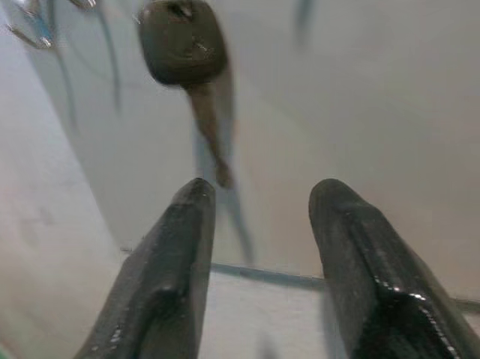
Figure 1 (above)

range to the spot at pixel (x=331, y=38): 10.3 cm
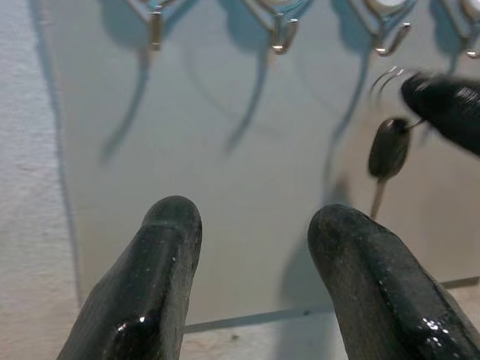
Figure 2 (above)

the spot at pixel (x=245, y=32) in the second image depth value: 18.4 cm
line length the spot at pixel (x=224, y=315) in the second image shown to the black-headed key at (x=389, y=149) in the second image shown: 15.0 cm
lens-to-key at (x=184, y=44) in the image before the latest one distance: 11.6 cm
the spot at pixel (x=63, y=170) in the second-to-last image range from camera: 27.6 cm
